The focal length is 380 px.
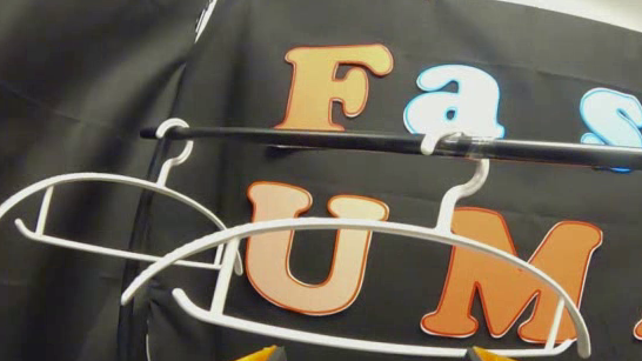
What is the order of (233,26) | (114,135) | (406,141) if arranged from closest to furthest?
(406,141)
(114,135)
(233,26)

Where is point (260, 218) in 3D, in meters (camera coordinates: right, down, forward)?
(-0.136, 0.094, 0.824)

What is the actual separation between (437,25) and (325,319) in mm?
871

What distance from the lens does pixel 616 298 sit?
22.62 inches

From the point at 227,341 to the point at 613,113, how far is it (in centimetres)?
112.4

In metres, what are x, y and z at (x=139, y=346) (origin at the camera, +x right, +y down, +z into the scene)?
(-0.476, 0.467, 0.784)

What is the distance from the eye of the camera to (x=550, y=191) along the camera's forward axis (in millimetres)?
666

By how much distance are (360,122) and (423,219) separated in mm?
285

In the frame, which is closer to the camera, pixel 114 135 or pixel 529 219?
pixel 529 219

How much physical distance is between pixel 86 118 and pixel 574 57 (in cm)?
118.0

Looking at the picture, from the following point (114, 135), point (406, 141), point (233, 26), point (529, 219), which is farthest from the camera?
point (233, 26)

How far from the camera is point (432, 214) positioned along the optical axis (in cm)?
73.4

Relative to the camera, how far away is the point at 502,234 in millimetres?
669

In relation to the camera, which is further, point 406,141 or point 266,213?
point 266,213

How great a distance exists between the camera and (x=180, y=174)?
0.911 m

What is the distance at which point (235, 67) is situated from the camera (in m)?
0.991

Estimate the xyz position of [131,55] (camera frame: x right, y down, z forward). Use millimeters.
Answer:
(-483, -336, 800)

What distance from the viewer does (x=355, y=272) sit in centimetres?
75.3

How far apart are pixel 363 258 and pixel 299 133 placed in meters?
0.491

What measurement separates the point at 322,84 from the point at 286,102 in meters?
0.103

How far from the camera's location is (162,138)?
0.419 metres

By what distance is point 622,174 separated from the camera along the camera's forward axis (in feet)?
2.032
